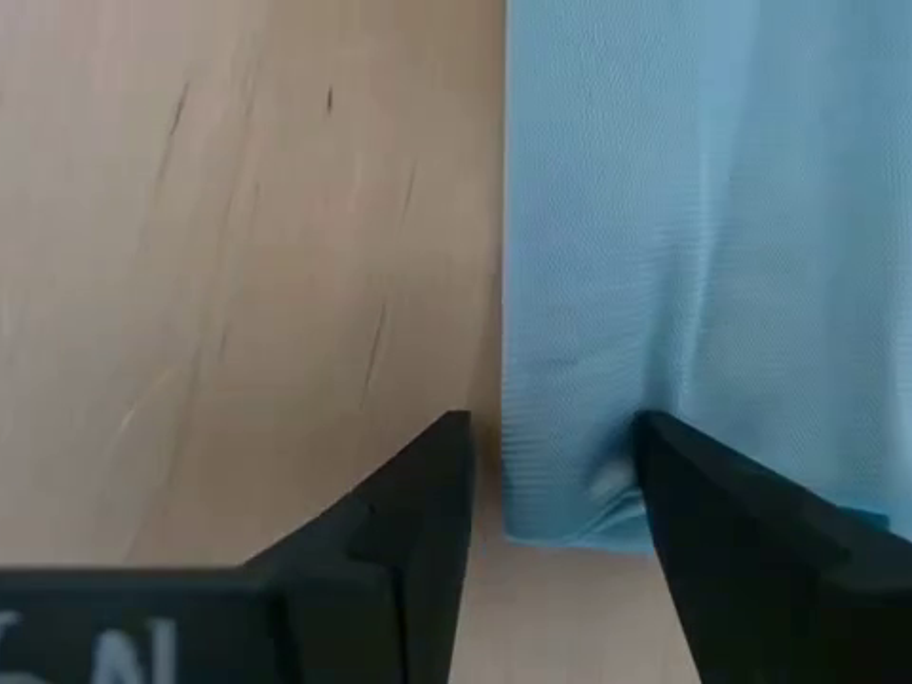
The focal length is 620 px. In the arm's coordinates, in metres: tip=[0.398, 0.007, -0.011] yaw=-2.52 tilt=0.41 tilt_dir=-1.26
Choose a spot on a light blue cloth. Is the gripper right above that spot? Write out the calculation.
Light blue cloth: at (800, 249)
Spot straight below the gripper: (543, 448)
Error right in the image ≈ 0.046 m
Error up in the image ≈ 0.036 m
Image right, in the arm's axes = (cos(yaw), sin(yaw)) = (cos(-2.52), sin(-2.52)) = (-0.813, -0.582)
Image up, in the arm's axes = (-sin(yaw), cos(yaw)) = (0.582, -0.813)
Move = error right · image right + error up · image up = 0.046 · (-0.813, -0.582) + 0.036 · (0.582, -0.813) = (-0.016, -0.056) m
Goal = tip + move = (0.398, 0.007) + (-0.016, -0.056) = (0.382, -0.049) m
Distance to move = √((-0.016)² + (-0.056)²) = 0.058 m
Lined up (within 0.02 m)? 0.058 ≥ 0.02, so no
